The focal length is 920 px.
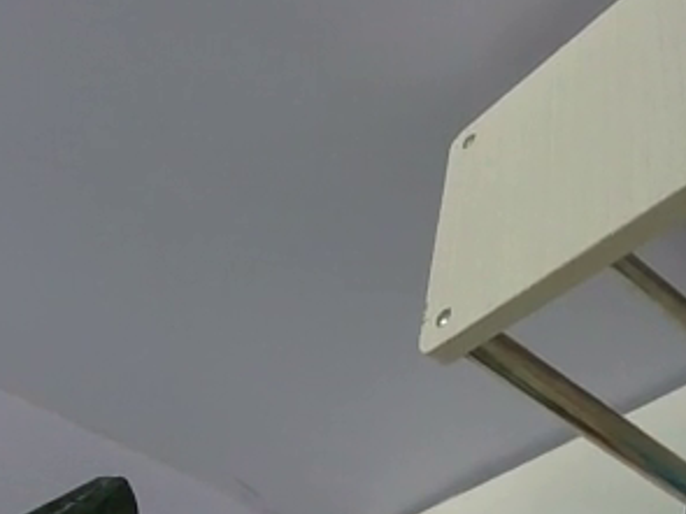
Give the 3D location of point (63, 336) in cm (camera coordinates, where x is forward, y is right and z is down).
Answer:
(92.5, -27.5, 8.0)

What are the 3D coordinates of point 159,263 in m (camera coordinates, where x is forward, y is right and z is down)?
(0.833, -0.162, 0.008)

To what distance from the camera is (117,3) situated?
2.180ft

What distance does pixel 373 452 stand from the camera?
0.983 m

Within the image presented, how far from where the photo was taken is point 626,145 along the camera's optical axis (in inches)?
17.88

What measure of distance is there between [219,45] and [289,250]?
19.2cm

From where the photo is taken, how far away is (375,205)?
74.3cm

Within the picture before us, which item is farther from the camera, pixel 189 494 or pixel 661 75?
pixel 189 494

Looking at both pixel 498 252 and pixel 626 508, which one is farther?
pixel 626 508

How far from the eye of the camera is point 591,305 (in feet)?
2.535

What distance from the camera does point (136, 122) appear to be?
28.71 inches

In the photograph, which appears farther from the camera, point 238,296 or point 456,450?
point 456,450

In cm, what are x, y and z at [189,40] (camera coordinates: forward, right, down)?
(67.3, -10.6, -15.0)

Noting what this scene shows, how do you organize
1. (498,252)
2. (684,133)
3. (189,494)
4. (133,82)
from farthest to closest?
(189,494) > (133,82) > (498,252) > (684,133)

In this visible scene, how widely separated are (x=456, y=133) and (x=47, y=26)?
0.301 meters

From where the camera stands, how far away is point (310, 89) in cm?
68.1

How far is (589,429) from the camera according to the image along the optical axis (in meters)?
0.545

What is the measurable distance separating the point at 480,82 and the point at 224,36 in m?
0.181

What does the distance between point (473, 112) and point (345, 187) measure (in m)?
0.122

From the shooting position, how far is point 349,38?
648 millimetres

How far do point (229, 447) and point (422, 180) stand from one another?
452mm

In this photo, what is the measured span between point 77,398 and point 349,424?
298mm

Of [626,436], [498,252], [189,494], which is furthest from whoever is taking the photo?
[189,494]
